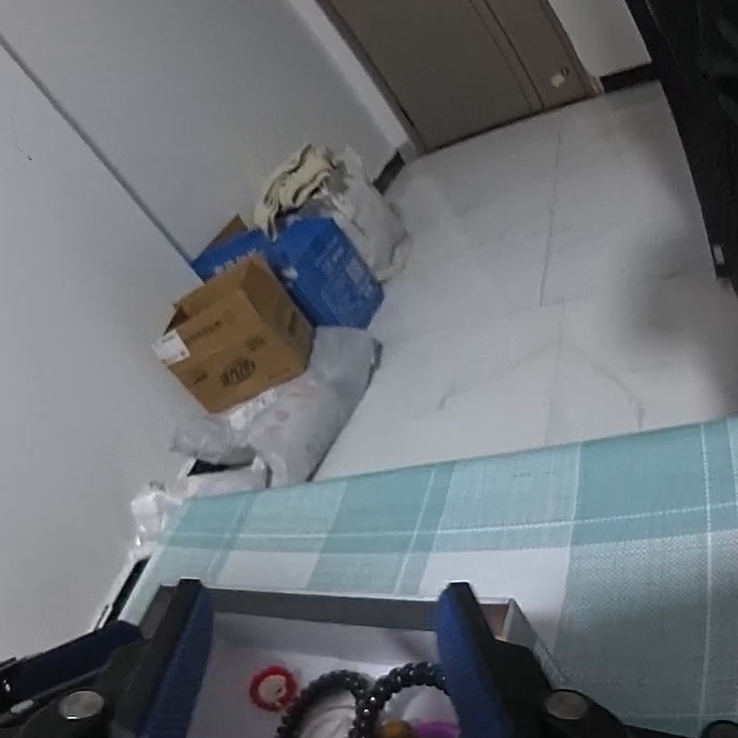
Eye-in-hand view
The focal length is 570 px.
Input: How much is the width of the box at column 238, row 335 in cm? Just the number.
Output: 28.9
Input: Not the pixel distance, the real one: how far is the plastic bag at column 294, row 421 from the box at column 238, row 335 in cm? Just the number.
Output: 20.8
